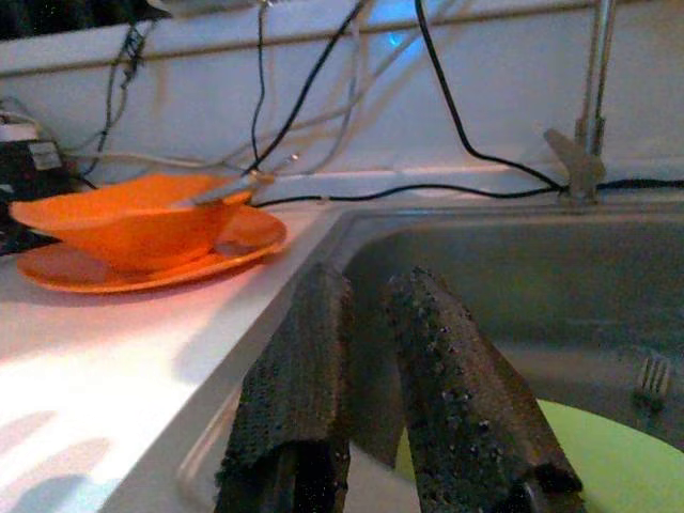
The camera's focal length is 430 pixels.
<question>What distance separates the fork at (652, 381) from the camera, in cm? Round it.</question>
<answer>44cm</answer>
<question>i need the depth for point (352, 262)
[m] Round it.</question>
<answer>0.38m</answer>
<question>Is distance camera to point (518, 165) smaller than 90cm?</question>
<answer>yes</answer>
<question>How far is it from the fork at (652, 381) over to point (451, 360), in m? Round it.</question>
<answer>0.50m</answer>
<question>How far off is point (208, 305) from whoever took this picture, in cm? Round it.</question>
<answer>30cm</answer>
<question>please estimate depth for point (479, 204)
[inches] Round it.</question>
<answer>20in</answer>
